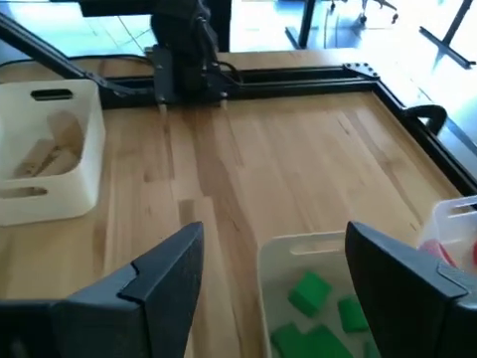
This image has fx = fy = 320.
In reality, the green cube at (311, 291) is three centimetres wide.
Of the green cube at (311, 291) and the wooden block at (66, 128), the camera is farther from the wooden block.
